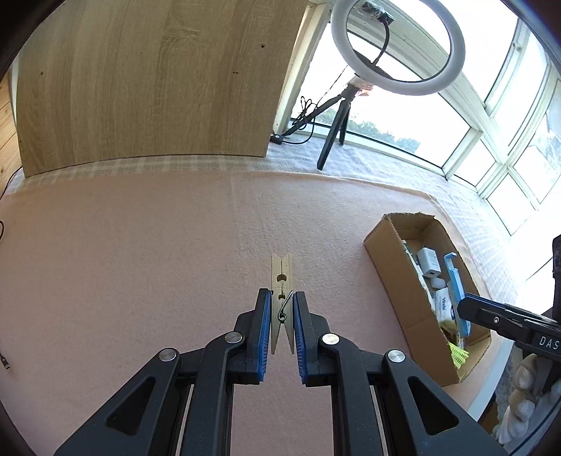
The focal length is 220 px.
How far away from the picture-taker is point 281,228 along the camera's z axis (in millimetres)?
294

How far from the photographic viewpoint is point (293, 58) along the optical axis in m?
0.329

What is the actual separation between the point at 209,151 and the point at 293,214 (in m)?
0.193

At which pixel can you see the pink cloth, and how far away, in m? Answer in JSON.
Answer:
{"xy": [141, 253], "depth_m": 0.210}

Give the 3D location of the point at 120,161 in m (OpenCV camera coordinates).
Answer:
(-0.286, -0.139, 0.285)

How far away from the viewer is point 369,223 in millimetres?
361

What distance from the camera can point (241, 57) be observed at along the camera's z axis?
24.6cm

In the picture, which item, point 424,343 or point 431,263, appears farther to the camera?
point 431,263

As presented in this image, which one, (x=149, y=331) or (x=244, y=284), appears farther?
(x=244, y=284)

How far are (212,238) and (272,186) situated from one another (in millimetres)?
141

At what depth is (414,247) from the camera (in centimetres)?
35.8

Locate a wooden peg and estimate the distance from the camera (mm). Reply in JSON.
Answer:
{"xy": [281, 302], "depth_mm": 118}

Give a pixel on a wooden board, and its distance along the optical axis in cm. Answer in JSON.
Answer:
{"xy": [158, 81], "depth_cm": 22.8}

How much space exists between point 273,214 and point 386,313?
0.695 feet

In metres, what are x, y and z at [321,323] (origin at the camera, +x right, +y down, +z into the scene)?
(0.018, 0.038, 0.090)

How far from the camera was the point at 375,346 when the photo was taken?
22.3cm

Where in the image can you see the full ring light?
(398, 46)

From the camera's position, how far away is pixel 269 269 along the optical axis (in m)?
0.251

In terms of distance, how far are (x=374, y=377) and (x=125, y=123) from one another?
427 mm

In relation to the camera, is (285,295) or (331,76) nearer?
(285,295)

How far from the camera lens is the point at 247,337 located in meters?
0.081
